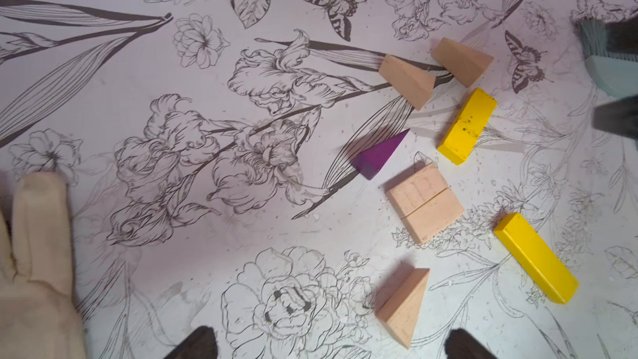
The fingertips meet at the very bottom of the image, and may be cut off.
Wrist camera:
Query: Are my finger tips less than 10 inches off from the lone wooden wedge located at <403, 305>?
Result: Yes
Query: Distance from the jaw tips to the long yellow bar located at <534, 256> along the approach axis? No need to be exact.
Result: About 15 centimetres
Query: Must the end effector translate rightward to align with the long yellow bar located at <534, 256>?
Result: Yes
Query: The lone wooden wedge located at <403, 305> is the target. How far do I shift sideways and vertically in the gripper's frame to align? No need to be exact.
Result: Right 6 centimetres, down 9 centimetres
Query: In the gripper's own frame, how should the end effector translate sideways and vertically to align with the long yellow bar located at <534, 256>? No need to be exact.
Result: Right 21 centimetres, down 9 centimetres
